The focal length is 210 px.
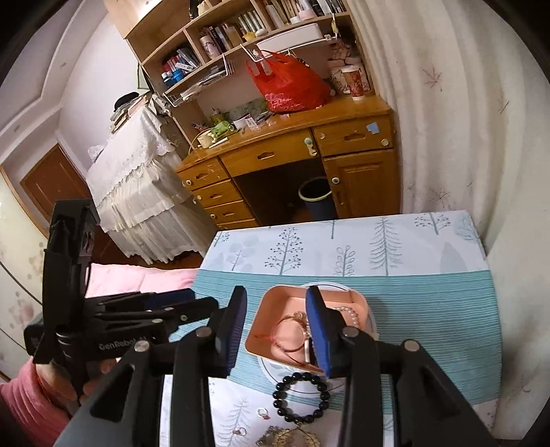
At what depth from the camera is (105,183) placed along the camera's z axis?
1.40 m

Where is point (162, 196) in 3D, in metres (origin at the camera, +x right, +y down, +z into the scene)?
(-0.715, -0.259, 1.168)

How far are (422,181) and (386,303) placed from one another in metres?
0.43

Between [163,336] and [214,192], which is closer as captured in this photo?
[163,336]

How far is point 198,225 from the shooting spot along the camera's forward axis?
1401mm

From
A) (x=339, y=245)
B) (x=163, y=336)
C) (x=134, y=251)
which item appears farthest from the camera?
(x=134, y=251)

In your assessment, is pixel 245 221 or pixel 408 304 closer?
pixel 408 304

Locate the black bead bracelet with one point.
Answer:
(301, 397)

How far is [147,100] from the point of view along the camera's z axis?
36.76 inches

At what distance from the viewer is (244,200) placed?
3.955 ft

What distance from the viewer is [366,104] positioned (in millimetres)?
714

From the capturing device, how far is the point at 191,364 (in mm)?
62

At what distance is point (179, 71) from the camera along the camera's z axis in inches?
34.00

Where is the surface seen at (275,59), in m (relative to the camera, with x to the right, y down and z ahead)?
(-0.001, -0.798, 0.693)

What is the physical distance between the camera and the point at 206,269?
523mm

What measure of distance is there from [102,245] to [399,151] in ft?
11.61

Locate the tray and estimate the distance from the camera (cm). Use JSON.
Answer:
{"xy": [275, 303], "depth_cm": 36.5}

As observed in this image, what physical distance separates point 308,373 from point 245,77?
1.49 metres

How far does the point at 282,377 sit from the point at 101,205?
2265 mm
